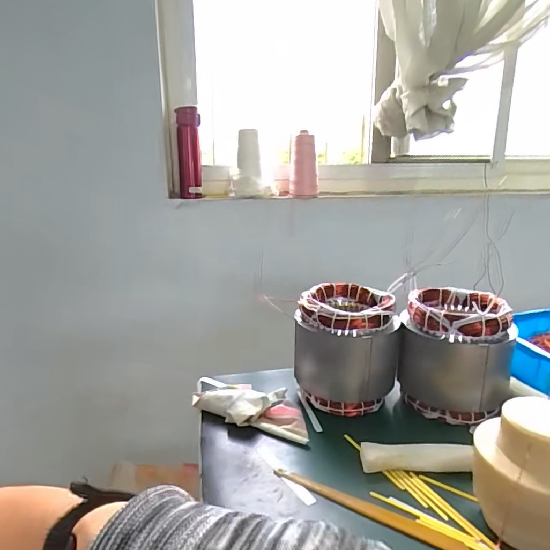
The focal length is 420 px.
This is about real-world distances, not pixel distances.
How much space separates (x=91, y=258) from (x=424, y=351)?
36.94 inches

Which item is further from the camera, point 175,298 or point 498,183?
point 498,183

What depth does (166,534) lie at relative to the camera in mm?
161

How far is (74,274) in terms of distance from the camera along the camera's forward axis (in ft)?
3.938

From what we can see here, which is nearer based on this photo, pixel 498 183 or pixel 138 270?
pixel 138 270

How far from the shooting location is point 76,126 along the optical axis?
1.115 m

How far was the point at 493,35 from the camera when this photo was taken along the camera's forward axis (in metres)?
1.088

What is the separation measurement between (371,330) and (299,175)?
585 mm

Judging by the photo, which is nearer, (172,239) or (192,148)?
(192,148)

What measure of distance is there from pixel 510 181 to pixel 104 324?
1.305m

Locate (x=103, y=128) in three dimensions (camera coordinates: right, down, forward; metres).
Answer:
(-0.449, -0.382, 1.086)

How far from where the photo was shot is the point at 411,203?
104.5 cm

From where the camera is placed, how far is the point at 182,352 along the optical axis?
118.0cm

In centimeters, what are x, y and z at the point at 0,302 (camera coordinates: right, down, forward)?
(-78.9, 7.9, 119.2)

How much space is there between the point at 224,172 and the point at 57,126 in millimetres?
502

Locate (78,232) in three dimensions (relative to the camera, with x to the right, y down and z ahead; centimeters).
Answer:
(-56.3, -12.1, 119.0)

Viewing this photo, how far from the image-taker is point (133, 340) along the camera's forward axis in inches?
46.36

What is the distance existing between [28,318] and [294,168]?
2.839 feet

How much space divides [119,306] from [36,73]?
0.643m

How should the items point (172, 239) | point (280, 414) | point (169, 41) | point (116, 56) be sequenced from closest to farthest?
1. point (280, 414)
2. point (169, 41)
3. point (116, 56)
4. point (172, 239)

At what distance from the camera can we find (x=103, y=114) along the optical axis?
106.1 cm

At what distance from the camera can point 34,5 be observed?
1046 mm

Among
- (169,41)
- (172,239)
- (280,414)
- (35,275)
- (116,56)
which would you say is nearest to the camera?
(280,414)
